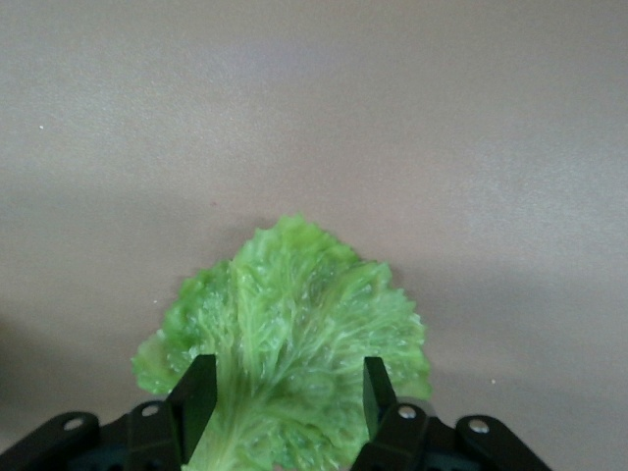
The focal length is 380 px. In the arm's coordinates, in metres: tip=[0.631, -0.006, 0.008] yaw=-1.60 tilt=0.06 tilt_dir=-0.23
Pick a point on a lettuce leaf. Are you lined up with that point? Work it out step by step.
Lettuce leaf: at (290, 314)
Spot straight below the gripper: (291, 375)
Offset right in the image: about 0.000 m
Offset up in the image: about 0.028 m
Image right, in the arm's axes = (cos(yaw), sin(yaw)) = (cos(-1.60), sin(-1.60)) = (-0.029, -1.000)
Image up, in the arm's axes = (-sin(yaw), cos(yaw)) = (1.000, -0.029)
Move = offset right * image right + offset up * image up = 0.000 * (-0.029, -1.000) + 0.028 * (1.000, -0.029) = (0.028, -0.001) m
Goal = tip + move = (0.631, -0.006) + (0.028, -0.001) = (0.659, -0.007) m
Distance to move = sqrt(0.028^2 + (-0.001)^2) = 0.028 m
Lined up (within 0.02 m)? 0.028 >= 0.02, so no
